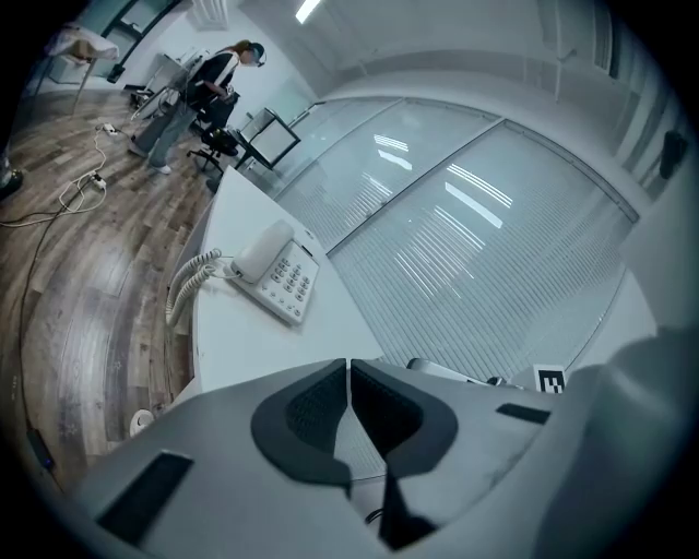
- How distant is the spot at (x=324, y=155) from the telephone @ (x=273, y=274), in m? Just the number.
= 1.595
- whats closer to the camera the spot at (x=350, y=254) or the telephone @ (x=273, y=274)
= telephone @ (x=273, y=274)
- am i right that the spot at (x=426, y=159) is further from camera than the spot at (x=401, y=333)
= Yes.
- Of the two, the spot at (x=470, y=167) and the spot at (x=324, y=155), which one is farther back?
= spot at (x=324, y=155)
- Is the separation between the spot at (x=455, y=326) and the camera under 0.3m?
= No.
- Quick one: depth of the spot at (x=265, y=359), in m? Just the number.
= 0.198
